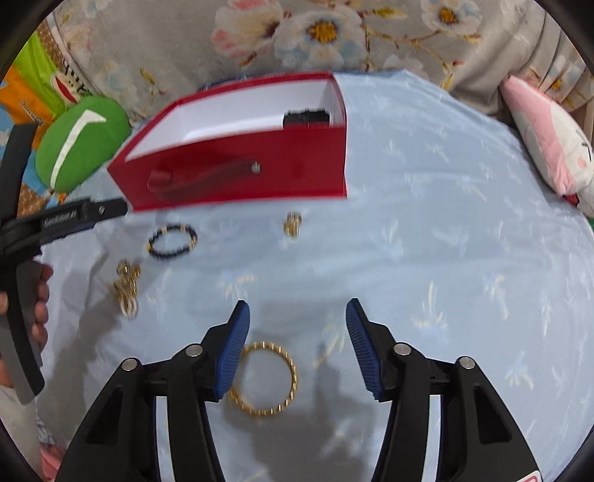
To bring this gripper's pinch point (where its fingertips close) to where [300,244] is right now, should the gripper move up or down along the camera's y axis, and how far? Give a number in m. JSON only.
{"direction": "up", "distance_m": 0.041}

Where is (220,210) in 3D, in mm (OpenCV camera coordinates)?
(-95, -48, 267)

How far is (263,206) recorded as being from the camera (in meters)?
0.263

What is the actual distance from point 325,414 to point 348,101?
0.509 m

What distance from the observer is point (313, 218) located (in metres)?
0.244

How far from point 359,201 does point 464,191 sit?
164 mm

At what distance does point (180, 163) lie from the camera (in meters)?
0.227

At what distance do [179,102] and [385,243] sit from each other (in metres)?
0.471

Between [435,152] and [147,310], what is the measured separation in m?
0.459

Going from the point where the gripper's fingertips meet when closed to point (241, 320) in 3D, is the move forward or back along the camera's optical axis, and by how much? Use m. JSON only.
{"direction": "back", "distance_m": 0.028}

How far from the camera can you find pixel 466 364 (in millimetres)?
60

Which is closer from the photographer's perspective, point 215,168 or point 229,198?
point 215,168

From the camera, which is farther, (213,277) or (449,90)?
(449,90)

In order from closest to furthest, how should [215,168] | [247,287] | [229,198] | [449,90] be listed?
[247,287]
[215,168]
[229,198]
[449,90]

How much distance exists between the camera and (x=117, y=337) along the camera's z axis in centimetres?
18.0

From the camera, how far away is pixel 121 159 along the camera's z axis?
25.1cm

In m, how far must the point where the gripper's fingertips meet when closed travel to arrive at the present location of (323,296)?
0.067

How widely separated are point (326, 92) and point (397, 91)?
184 mm

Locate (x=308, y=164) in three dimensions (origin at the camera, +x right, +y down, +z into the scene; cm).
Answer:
(1.0, -8.9, 22.8)

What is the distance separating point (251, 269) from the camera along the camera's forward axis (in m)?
0.216

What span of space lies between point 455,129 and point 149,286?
0.587 meters

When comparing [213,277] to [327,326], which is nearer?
[327,326]

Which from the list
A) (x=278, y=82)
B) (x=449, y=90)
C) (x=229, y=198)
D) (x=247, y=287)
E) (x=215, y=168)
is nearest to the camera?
(x=247, y=287)

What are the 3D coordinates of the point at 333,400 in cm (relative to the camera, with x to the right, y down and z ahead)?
(2.6, 11.2, 14.3)

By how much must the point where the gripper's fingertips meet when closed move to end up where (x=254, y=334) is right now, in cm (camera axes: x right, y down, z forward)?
(-3.8, 3.4, 5.0)

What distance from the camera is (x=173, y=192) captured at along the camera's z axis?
8.56 inches

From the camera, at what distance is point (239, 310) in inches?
4.19
